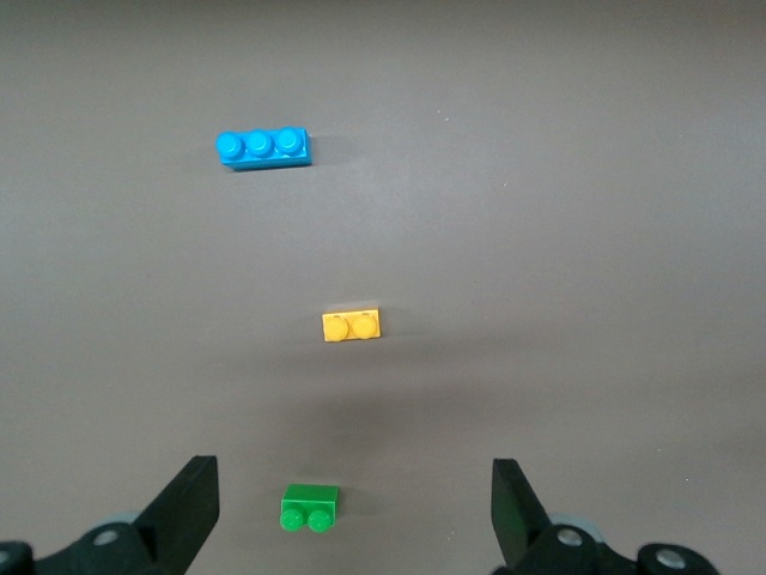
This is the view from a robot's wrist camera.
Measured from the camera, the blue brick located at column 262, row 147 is 0.49 m away.
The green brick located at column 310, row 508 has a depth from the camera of 0.54 m.
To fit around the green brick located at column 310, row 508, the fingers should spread 0.06 m.
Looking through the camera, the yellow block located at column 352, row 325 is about 0.51 m away.
